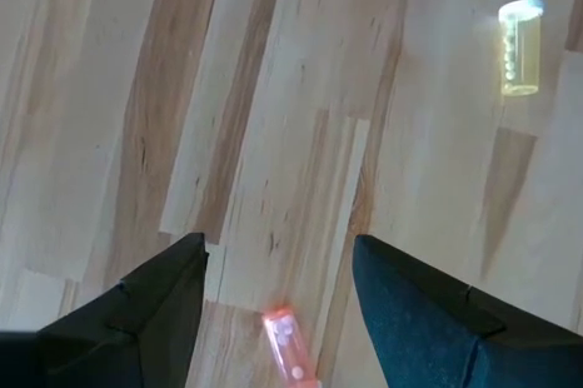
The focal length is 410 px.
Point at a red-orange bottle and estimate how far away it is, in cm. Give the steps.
Location: (290, 356)
Opposite edges: (276, 361), (307, 352)
Span in the image = √((307 - 276)² + (361 - 352)²) = 32 px
Actual span ≈ 2.3 cm
Depth = focal length × actual span / span in the image = 410 × 2.3 / 32 = 29.5 cm
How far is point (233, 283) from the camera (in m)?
0.291
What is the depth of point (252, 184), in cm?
29.4
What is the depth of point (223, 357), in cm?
28.9
